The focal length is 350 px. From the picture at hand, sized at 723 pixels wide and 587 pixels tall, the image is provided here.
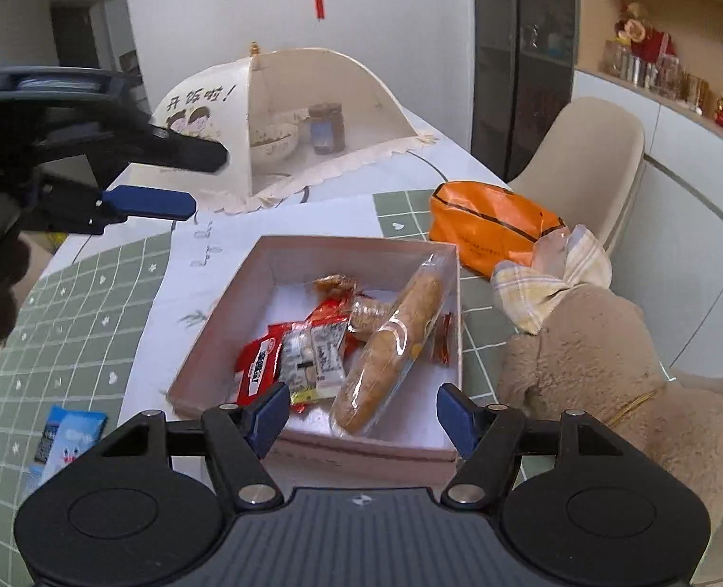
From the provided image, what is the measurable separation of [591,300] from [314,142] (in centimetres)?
62.0

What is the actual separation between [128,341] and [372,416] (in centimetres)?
30.1

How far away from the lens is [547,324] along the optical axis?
0.724ft

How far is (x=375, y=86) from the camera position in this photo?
0.661 m

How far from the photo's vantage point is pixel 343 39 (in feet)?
4.920

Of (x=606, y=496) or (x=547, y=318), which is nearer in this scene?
(x=606, y=496)

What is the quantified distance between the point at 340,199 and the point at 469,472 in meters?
0.465

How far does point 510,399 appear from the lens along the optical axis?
242mm

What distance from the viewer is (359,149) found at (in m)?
0.649

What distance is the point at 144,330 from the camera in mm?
358

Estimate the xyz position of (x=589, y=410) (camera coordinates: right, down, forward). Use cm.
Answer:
(14.5, 7.3, 18.4)

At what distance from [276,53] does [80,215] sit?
622 mm

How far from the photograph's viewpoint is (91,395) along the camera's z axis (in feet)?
0.956

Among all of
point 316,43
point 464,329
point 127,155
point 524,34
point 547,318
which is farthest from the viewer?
point 316,43

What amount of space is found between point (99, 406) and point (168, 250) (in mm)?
252

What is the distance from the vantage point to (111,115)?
9.5 centimetres

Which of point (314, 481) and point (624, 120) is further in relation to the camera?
point (624, 120)

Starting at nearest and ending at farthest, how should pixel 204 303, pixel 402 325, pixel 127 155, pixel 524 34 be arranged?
pixel 127 155 → pixel 402 325 → pixel 204 303 → pixel 524 34

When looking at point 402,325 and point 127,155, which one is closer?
point 127,155

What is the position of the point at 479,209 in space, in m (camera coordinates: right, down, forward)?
(0.130, -0.094, 0.373)

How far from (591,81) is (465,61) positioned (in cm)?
98.8

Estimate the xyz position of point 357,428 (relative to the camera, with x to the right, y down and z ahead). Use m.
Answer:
(-0.002, 0.090, 0.226)

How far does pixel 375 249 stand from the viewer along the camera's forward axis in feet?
1.105
